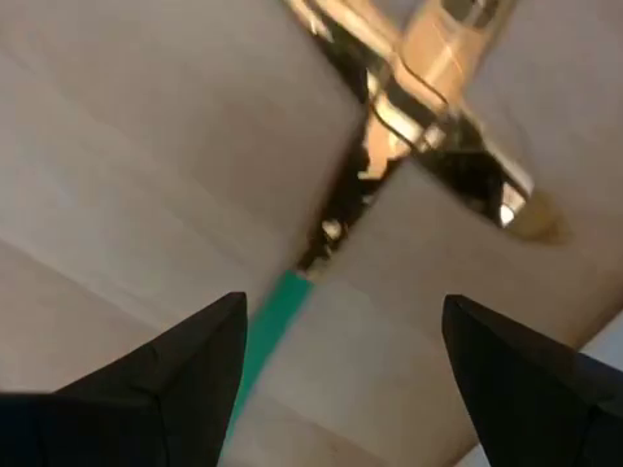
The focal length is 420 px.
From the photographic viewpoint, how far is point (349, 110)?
0.369ft

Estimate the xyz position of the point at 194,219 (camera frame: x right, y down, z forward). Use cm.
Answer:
(-3.4, -0.4, 12.1)

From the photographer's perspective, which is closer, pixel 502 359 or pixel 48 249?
pixel 502 359

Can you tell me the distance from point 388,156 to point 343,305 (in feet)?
0.154

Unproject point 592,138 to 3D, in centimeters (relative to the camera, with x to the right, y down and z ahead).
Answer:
(7.8, -2.6, 11.6)

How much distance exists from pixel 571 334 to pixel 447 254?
0.050m

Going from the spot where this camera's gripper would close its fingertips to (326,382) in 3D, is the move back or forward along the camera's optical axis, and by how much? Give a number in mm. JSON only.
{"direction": "forward", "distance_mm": 28}

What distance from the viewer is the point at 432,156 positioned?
117 millimetres

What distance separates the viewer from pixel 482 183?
4.69 inches

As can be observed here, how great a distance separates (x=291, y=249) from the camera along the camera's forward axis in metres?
0.124

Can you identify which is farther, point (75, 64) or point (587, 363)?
point (75, 64)

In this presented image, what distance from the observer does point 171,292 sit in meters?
0.127

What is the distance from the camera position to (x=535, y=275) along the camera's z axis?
12.7 cm

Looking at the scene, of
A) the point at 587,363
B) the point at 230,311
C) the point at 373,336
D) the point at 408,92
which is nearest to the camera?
the point at 587,363

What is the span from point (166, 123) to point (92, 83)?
2.2 cm

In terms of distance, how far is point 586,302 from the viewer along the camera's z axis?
5.12 inches

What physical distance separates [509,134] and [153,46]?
98mm

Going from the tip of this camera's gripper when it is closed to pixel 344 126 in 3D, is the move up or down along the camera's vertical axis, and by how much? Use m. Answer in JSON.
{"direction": "up", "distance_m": 0.048}

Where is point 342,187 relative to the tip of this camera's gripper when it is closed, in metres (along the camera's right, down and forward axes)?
(-0.001, -0.032, 0.010)

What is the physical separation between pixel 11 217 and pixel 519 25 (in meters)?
0.150

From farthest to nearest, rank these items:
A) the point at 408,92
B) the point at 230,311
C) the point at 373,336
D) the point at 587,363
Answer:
the point at 373,336 → the point at 408,92 → the point at 230,311 → the point at 587,363

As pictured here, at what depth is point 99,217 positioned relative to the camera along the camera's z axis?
121 mm

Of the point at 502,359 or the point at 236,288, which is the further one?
the point at 236,288

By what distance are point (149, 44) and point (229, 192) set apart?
43mm

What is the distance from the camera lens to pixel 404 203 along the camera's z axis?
12.0 cm

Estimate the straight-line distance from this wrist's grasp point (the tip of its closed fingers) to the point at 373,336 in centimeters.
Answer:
2.9

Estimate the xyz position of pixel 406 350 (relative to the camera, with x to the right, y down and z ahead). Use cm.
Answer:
(3.0, 3.8, 13.4)
